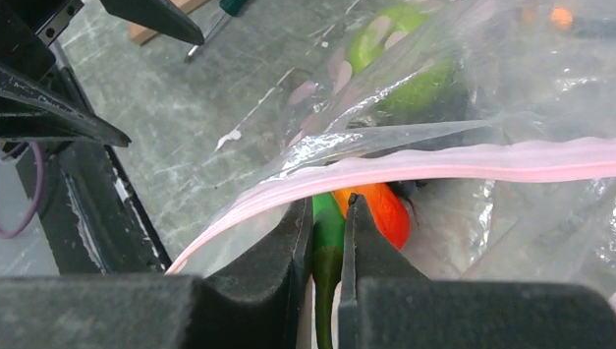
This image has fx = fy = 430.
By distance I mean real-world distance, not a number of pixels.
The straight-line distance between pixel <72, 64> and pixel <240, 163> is 337 mm.
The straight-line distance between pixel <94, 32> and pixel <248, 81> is 285 mm.
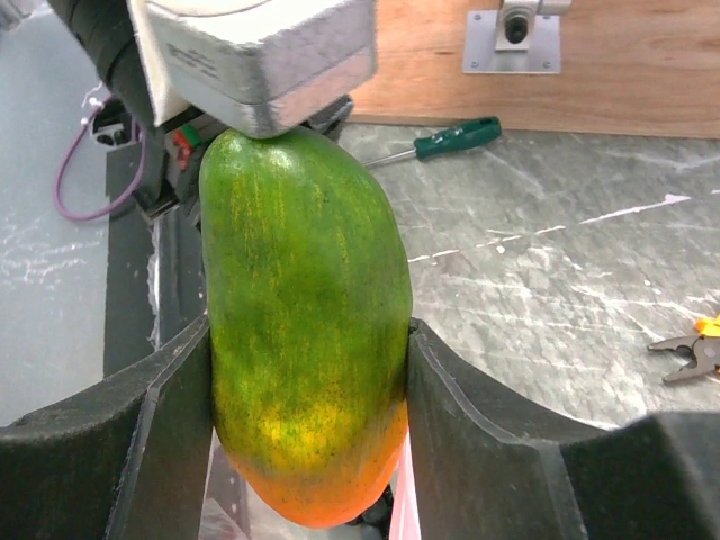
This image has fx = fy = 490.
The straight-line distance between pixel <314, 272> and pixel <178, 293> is 391 mm.
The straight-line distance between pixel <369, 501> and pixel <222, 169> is 101 mm.
